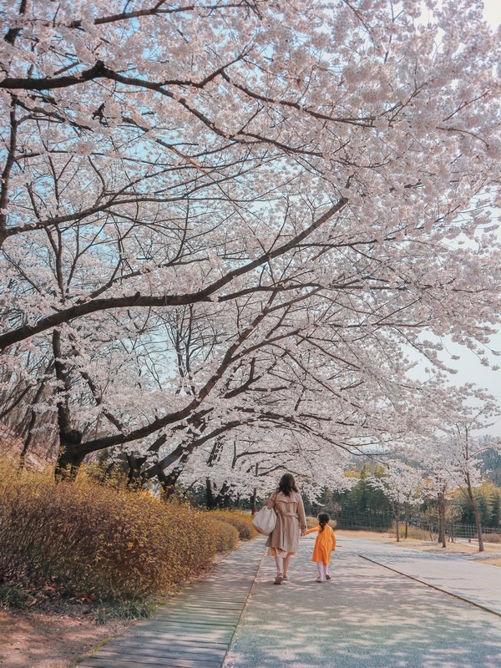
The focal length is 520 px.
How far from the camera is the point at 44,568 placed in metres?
4.94

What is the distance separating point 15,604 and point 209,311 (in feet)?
30.9

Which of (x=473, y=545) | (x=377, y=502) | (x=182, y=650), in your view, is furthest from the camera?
(x=377, y=502)

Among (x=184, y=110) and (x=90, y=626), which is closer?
(x=90, y=626)

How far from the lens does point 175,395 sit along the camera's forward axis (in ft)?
35.9

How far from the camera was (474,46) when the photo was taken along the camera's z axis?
3.50 meters

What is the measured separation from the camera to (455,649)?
408 centimetres

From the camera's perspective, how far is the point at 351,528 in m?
66.4

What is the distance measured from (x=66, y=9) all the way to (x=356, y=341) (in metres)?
7.63

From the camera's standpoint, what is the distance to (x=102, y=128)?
4.73 metres

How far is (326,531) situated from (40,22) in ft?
26.4

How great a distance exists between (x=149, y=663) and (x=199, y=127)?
5186 mm

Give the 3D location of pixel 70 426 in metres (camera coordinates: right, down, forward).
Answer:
(-3.20, 1.64, 9.20)

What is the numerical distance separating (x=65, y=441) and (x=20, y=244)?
4.99 m

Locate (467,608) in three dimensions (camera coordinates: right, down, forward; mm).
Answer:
(2555, 3234, 6102)

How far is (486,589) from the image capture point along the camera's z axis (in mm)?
8258

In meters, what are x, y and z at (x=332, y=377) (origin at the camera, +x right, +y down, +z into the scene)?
(1.74, 0.91, 10.95)

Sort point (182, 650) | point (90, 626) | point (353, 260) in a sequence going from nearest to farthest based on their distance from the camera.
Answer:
point (182, 650) < point (90, 626) < point (353, 260)

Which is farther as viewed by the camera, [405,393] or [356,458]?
[356,458]

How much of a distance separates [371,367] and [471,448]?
63.4 ft

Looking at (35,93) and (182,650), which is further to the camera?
(35,93)

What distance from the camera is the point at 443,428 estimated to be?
37.7ft

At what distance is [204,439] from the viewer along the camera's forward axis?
12141 millimetres
